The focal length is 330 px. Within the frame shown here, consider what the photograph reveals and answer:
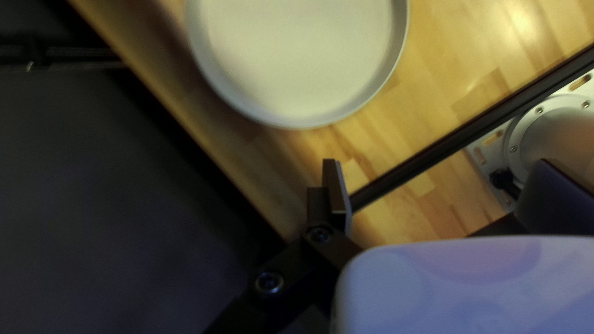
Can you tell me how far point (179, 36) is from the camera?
366 millimetres

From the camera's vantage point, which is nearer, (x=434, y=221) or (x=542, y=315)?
(x=542, y=315)

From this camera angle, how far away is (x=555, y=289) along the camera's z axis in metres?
0.07

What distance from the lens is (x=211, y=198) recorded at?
0.47 meters

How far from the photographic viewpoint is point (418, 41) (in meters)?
0.37

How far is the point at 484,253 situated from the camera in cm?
7.6

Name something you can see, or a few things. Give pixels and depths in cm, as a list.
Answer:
- white plate (297, 55): 36.9 cm

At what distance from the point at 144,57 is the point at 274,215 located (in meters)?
0.24

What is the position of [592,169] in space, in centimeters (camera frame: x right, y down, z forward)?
(30.9, 0.1, 34.6)

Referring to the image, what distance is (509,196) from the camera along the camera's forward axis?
1.438 feet

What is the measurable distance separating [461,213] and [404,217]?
0.256 feet

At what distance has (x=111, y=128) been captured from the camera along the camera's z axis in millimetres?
393

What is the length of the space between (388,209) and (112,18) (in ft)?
1.32

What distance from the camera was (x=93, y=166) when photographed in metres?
0.36

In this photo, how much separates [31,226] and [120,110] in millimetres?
178

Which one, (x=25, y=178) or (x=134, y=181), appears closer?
(x=25, y=178)

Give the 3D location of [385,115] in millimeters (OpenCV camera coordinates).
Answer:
(107, -63, 394)

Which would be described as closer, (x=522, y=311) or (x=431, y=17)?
(x=522, y=311)
